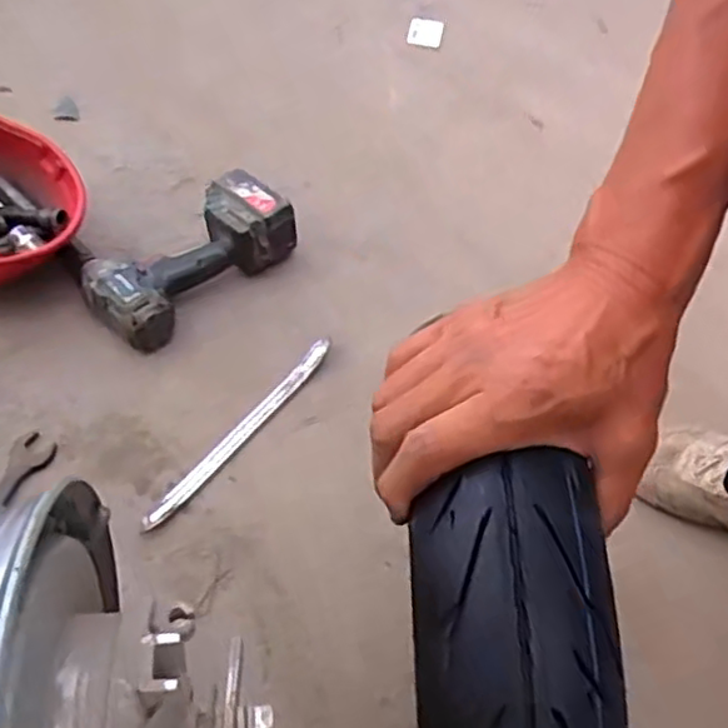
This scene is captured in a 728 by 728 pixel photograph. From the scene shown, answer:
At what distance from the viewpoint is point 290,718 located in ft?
2.052

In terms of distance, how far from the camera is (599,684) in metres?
0.300

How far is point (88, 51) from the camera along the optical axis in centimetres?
145.7

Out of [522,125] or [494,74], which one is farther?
[494,74]

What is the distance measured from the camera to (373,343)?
0.872 m

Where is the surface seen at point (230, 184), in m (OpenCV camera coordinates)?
(-0.159, -0.214, 0.923)

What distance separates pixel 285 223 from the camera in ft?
3.002

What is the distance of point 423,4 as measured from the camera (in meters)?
1.469

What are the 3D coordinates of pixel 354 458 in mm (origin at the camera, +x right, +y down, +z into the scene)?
(-10, 97, 790)

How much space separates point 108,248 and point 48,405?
0.233 meters

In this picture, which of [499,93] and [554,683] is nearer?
[554,683]

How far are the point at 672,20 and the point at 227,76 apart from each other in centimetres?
130.4

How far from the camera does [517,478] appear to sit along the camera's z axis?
0.325 meters

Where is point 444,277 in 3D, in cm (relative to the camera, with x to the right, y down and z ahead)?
(10.2, -11.0, 97.8)

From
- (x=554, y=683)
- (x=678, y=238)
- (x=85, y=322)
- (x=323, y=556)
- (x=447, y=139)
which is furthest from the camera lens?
(x=447, y=139)

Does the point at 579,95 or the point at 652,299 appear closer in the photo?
the point at 652,299

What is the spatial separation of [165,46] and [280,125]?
1.776 feet

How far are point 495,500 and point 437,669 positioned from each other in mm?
71

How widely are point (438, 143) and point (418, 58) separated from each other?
240 millimetres

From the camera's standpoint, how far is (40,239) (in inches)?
33.72

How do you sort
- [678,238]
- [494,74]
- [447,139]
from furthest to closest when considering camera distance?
[494,74], [447,139], [678,238]

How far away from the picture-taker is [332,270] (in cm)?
95.7

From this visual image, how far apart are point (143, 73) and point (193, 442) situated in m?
0.964
